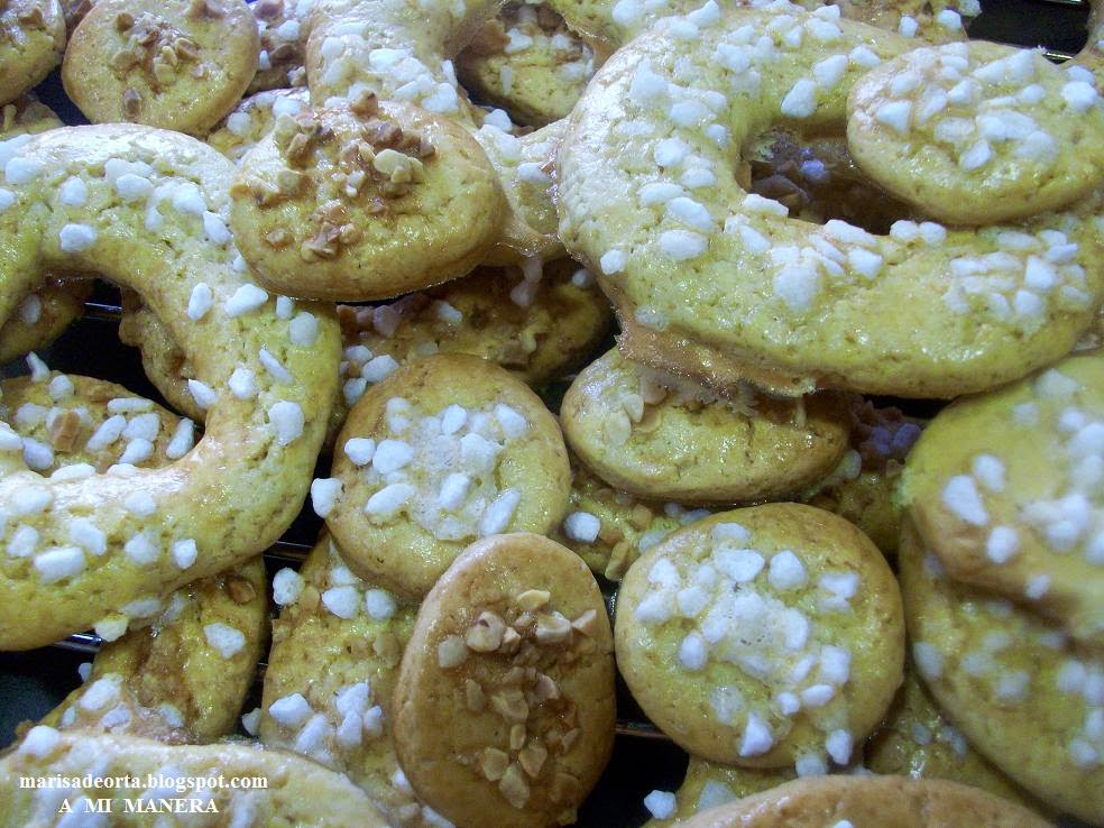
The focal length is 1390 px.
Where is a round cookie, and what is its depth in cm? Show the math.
Position in the image: (762, 636)
Edges: (616, 625), (903, 647)
Apparent span = sqrt((903 - 616)^2 + (647 - 625)^2) = 288 px
Physical span ≈ 5.4 cm
Depth = focal length * physical span / apparent span = 1390 * 5.4 / 288 = 26.1 cm
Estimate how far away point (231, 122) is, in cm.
33.1
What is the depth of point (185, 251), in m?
0.29
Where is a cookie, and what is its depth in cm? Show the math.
Position in the image: (508, 686)
Edges: (490, 825), (524, 533)
Apparent span = sqrt((524 - 490)^2 + (825 - 533)^2) = 294 px
Physical span ≈ 5.4 cm
Depth = focal length * physical span / apparent span = 1390 * 5.4 / 294 = 25.5 cm
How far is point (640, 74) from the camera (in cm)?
27.8
